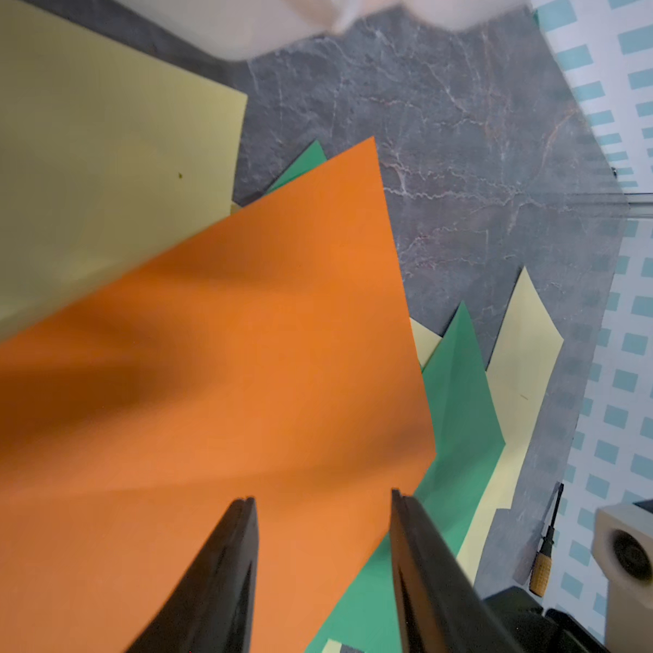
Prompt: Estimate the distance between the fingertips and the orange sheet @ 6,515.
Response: 3.0 in.

